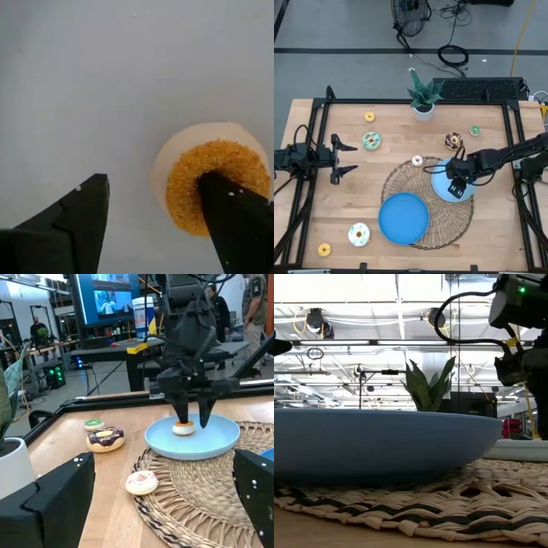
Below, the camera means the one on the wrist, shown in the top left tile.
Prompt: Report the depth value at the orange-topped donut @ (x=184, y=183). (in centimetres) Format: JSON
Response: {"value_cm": 9.8}

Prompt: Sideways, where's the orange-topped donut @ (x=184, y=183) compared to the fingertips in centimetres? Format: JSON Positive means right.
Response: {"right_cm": 1.0}

